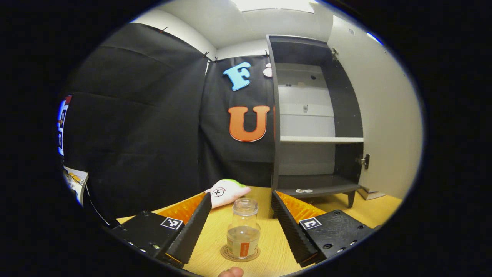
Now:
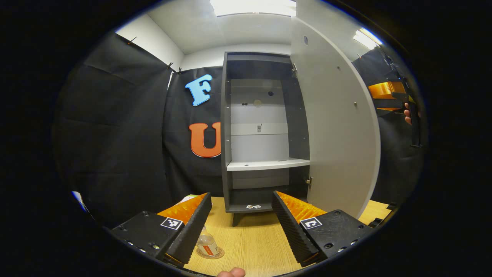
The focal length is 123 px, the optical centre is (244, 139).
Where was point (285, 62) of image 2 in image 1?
[324, 46]
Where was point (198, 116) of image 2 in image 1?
[238, 100]
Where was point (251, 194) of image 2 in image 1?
[299, 177]
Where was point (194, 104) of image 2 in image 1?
[234, 88]
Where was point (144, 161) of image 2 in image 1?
[176, 143]
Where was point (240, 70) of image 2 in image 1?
[283, 53]
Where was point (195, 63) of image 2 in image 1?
[230, 54]
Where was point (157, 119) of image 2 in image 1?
[194, 102]
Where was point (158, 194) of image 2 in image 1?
[187, 179]
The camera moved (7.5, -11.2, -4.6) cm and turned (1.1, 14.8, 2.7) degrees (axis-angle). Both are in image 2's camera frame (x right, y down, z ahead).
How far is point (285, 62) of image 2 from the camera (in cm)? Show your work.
In image 1: (324, 46)
Lens distortion: too large to triangulate
Estimated depth ≈ 49.7 cm
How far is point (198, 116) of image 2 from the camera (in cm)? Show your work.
In image 1: (238, 100)
Lens distortion: too large to triangulate
Estimated depth ≈ 91.5 cm
